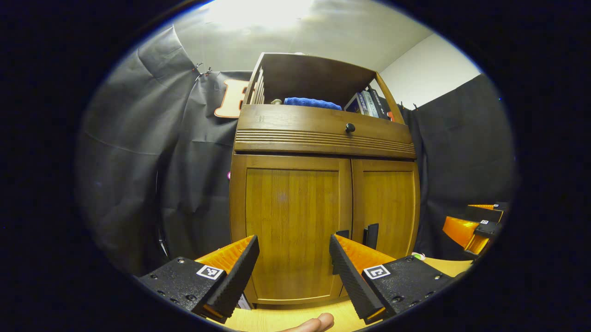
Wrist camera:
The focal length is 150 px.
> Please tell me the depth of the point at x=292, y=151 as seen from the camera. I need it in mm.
319 millimetres.
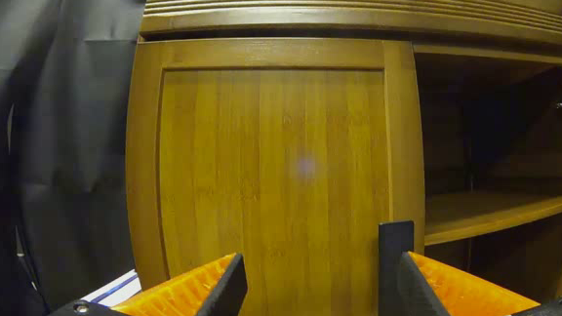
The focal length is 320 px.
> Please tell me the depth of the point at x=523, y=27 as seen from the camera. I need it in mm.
247 millimetres.
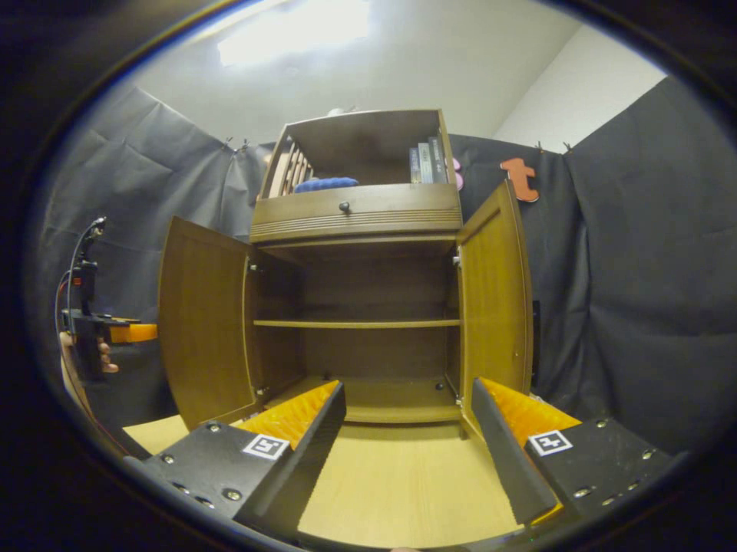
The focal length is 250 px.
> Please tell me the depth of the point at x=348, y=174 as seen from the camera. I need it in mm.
1089 millimetres.
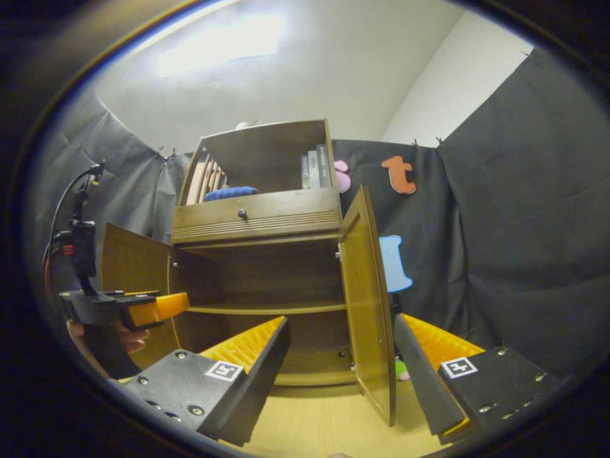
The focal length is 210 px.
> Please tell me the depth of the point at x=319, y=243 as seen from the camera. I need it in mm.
641 millimetres.
